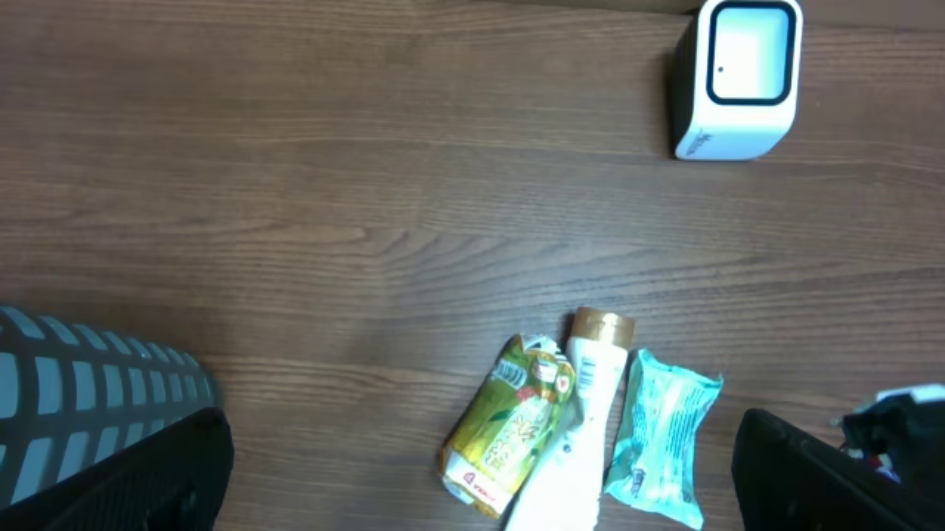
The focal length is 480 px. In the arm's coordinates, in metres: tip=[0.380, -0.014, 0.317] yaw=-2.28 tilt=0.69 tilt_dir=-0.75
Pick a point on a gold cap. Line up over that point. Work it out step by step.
Gold cap: at (606, 326)
Going straight down, the gripper lands at: (459, 394)
Gap right in the picture ≈ 0.113 m
Gap up in the picture ≈ 0.054 m
Picture right, in the arm's axes = (cos(yaw), sin(yaw)) = (cos(-2.28), sin(-2.28)) = (-0.651, -0.759)
Picture up, in the arm's axes = (-sin(yaw), cos(yaw)) = (0.759, -0.651)
Move = gap right × picture right + gap up × picture up = 0.113 × (-0.651, -0.759) + 0.054 × (0.759, -0.651) = (-0.033, -0.121) m
Goal = tip + move = (0.380, -0.014) + (-0.033, -0.121) = (0.347, -0.135) m
Length of the move = √((-0.033)² + (-0.121)²) = 0.125 m
Lined up to begin with (within 0.02 m)? 0.125 ≥ 0.02, so no
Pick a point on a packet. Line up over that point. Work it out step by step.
Packet: at (493, 447)
Going straight down, the gripper lands at: (459, 394)
Gap right in the picture ≈ 0.026 m
Gap up in the picture ≈ -0.037 m
Picture right, in the arm's axes = (cos(yaw), sin(yaw)) = (cos(-2.28), sin(-2.28)) = (-0.651, -0.759)
Picture up, in the arm's axes = (-sin(yaw), cos(yaw)) = (0.759, -0.651)
Move = gap right × picture right + gap up × picture up = 0.026 × (-0.651, -0.759) + (-0.037) × (0.759, -0.651) = (-0.045, 0.004) m
Goal = tip + move = (0.380, -0.014) + (-0.045, 0.004) = (0.335, -0.010) m
Length of the move = √((-0.045)² + 0.004²) = 0.045 m
Lined up to begin with (within 0.02 m)? 0.045 ≥ 0.02, so no
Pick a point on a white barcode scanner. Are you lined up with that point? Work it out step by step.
White barcode scanner: at (736, 65)
Going straight down, the gripper lands at: (459, 394)
Gap right in the picture ≈ 0.228 m
Gap up in the picture ≈ 0.272 m
Picture right, in the arm's axes = (cos(yaw), sin(yaw)) = (cos(-2.28), sin(-2.28)) = (-0.651, -0.759)
Picture up, in the arm's axes = (-sin(yaw), cos(yaw)) = (0.759, -0.651)
Move = gap right × picture right + gap up × picture up = 0.228 × (-0.651, -0.759) + 0.272 × (0.759, -0.651) = (0.058, -0.350) m
Goal = tip + move = (0.380, -0.014) + (0.058, -0.350) = (0.438, -0.364) m
Length of the move = √(0.058² + (-0.350)²) = 0.355 m
Lined up (within 0.02 m)? 0.355 ≥ 0.02, so no
